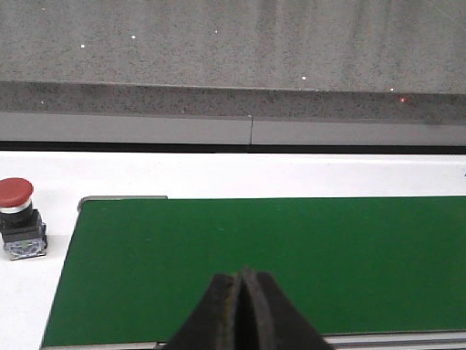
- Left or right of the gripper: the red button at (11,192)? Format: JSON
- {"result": "left"}
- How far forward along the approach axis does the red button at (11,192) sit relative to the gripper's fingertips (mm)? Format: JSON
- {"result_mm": 289}
